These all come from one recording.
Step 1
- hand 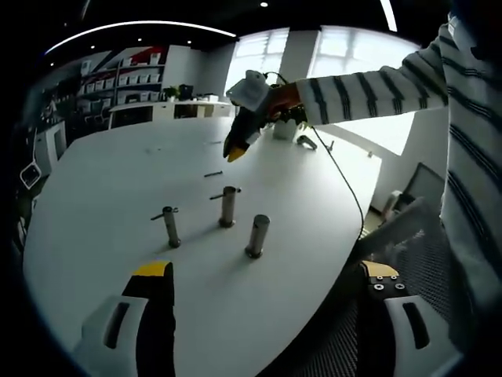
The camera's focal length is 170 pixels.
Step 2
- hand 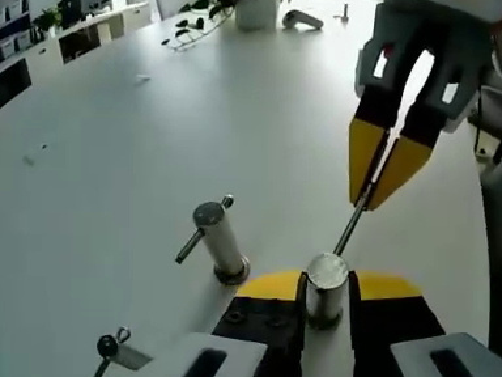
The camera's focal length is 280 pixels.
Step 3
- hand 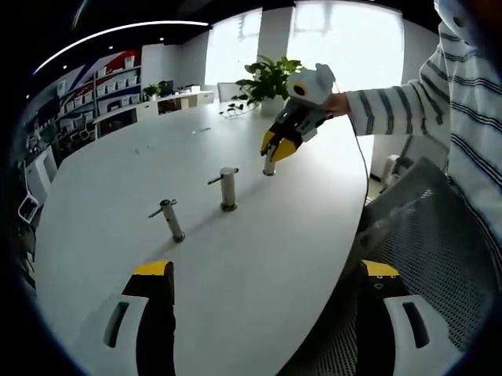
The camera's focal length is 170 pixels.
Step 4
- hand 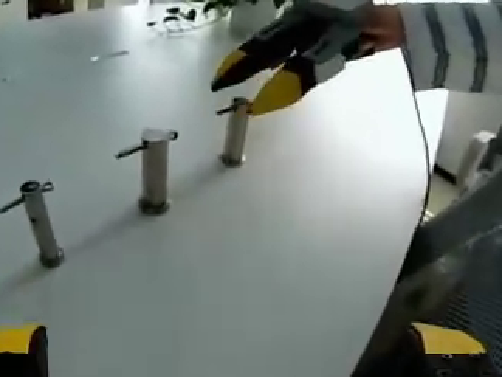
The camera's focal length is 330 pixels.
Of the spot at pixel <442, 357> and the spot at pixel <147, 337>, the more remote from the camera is the spot at pixel <147, 337>.
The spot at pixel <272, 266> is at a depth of 23.3 cm.
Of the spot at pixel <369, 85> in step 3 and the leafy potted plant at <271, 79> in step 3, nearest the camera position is the leafy potted plant at <271, 79> in step 3.
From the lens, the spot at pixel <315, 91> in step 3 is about 22.6 cm away.
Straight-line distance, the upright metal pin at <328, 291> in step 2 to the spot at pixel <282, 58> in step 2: 49.9 cm.
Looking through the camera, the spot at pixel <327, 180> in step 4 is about 33.7 cm away.
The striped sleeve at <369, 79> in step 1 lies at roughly 21.4 cm from the camera.
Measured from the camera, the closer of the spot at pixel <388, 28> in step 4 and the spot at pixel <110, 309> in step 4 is the spot at pixel <110, 309> in step 4.
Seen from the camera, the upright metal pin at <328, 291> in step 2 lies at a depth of 12.2 cm.
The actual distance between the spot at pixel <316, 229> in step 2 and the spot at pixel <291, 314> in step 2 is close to 14.1 cm.
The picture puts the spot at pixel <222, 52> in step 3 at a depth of 269.0 cm.
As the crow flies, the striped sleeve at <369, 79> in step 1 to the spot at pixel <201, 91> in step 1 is 560.3 cm.
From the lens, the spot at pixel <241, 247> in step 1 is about 23.2 cm away.
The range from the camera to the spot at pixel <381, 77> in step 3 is 135.4 cm.
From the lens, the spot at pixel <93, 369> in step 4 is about 14.4 cm away.
